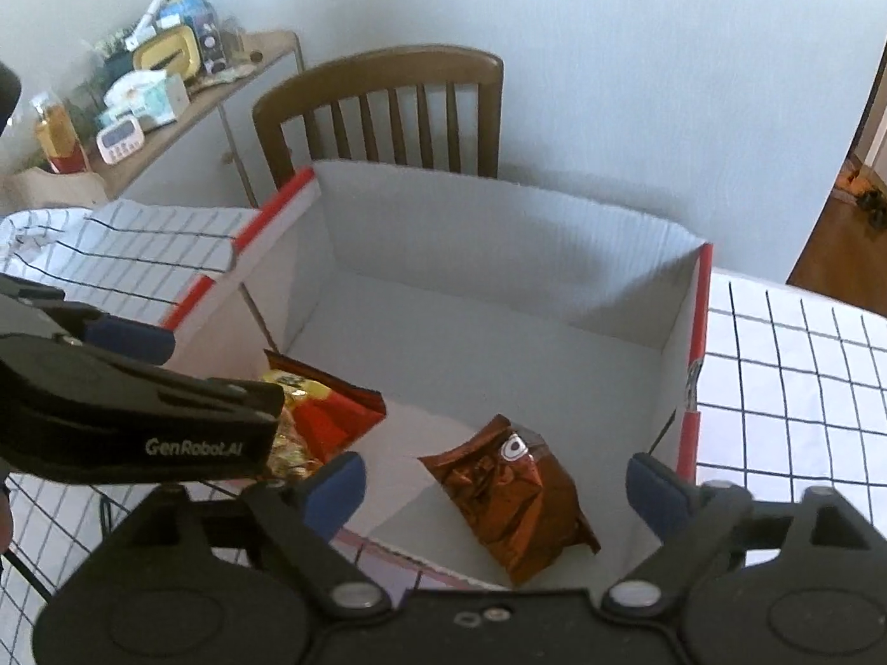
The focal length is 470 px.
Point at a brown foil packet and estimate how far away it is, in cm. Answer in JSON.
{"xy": [513, 493], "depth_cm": 22.2}
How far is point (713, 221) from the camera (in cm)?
106.9
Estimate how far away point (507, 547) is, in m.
0.21
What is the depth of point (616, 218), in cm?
27.0
